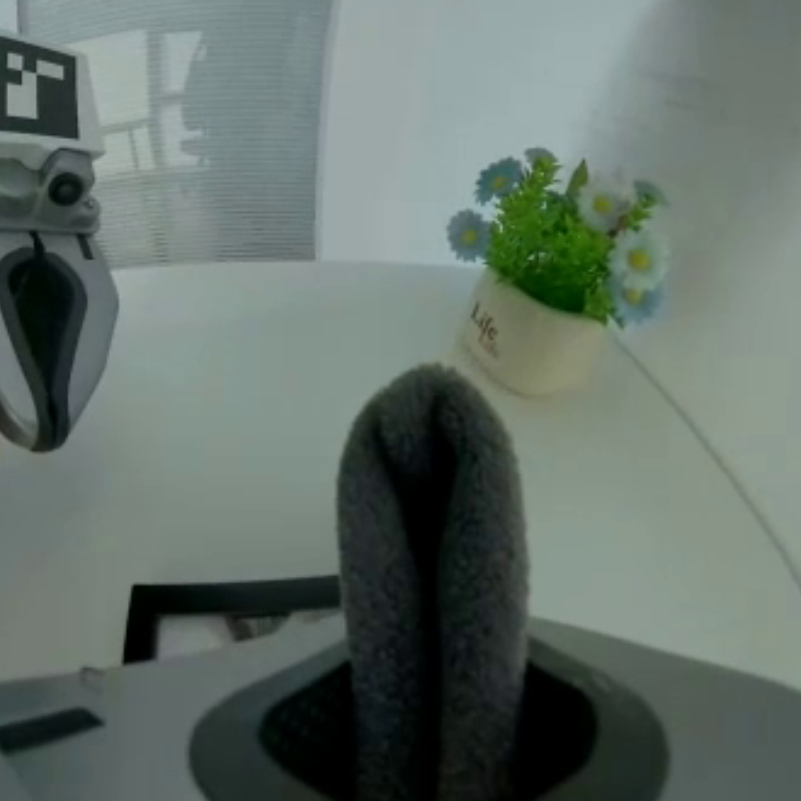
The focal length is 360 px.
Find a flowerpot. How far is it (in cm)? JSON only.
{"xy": [537, 350], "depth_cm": 27.9}
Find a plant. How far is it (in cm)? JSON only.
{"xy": [578, 246], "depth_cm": 23.3}
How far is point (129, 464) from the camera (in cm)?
18.3
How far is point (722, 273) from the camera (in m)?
0.277
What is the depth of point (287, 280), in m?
0.359
